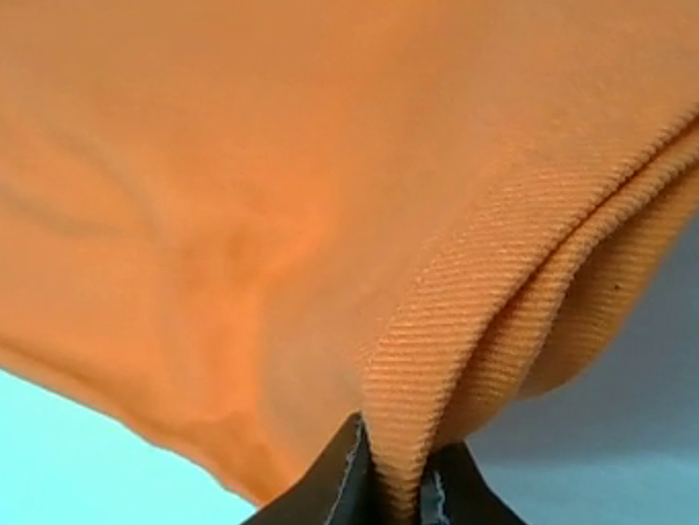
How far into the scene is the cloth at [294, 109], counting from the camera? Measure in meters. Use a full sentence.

The cloth at [294, 109] lies at roughly 0.330 meters from the camera.

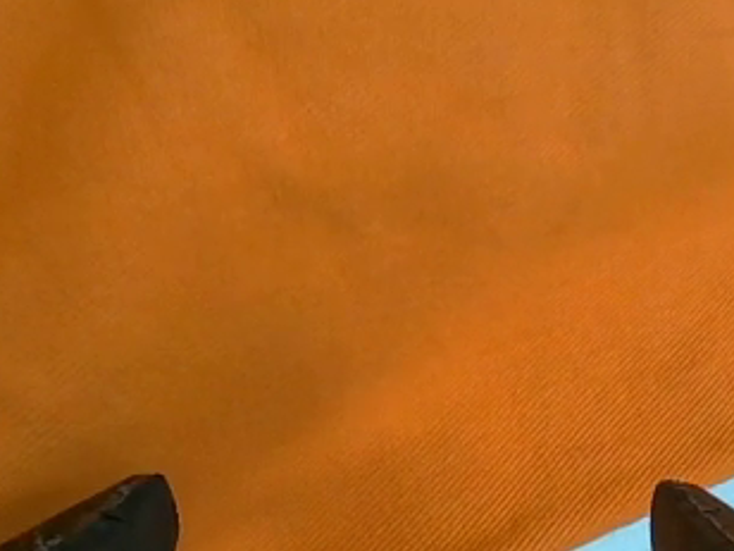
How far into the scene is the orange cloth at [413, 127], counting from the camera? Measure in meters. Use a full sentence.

The orange cloth at [413, 127] lies at roughly 0.169 meters from the camera.

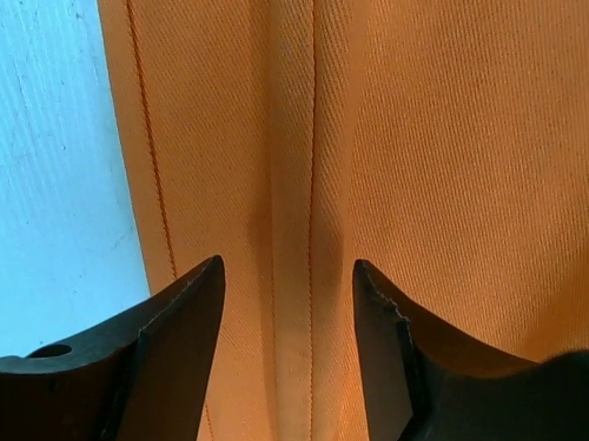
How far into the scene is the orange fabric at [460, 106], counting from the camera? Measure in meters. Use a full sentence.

The orange fabric at [460, 106] lies at roughly 0.150 meters from the camera.

